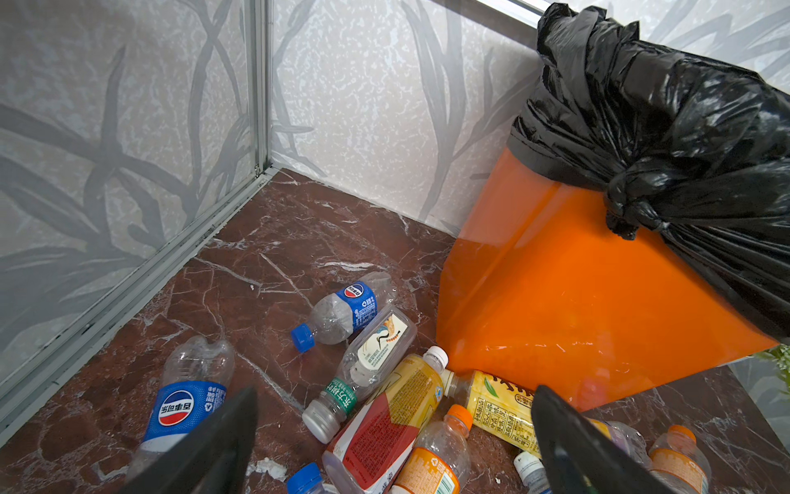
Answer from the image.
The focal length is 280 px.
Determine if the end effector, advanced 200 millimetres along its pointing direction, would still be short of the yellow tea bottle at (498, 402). no
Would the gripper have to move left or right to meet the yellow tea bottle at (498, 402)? I'd say right.
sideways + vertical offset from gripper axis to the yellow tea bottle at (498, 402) You'd move 130 millimetres right and 221 millimetres down.
